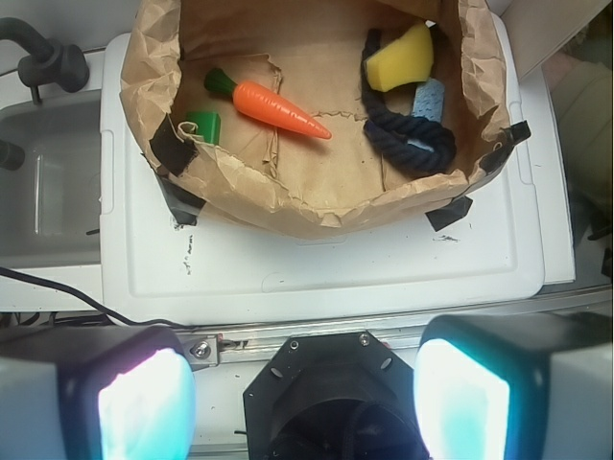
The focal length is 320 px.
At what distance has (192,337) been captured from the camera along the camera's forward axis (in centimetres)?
28.6

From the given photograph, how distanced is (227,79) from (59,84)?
18.7 centimetres

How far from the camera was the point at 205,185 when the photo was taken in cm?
18.8

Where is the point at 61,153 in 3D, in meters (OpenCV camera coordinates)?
(-0.251, -0.088, 0.329)

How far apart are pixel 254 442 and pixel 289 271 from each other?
152 mm

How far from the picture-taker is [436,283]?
288 millimetres

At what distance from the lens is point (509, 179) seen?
0.294 metres

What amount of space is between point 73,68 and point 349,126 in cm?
28.4

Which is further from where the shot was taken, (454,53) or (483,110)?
(454,53)

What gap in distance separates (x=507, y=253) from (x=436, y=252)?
69mm

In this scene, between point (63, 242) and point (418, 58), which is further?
point (63, 242)

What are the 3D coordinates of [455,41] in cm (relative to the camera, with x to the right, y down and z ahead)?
(12.3, -14.6, 22.6)

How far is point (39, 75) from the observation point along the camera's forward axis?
28.7 centimetres

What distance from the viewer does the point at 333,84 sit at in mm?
302

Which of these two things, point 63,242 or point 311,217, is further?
point 63,242

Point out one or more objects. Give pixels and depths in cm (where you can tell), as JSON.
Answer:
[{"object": "dark blue rope", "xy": [407, 134]}, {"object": "carrot", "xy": [277, 106], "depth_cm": 27.5}, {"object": "sink basin", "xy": [49, 192], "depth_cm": 32.8}, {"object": "white tabletop", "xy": [317, 264], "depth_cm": 29.3}, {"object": "crumpled brown paper bag", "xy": [287, 205], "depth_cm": 17.1}, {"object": "green block", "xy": [203, 126]}]

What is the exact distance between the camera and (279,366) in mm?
274

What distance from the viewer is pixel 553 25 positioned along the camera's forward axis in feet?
0.786
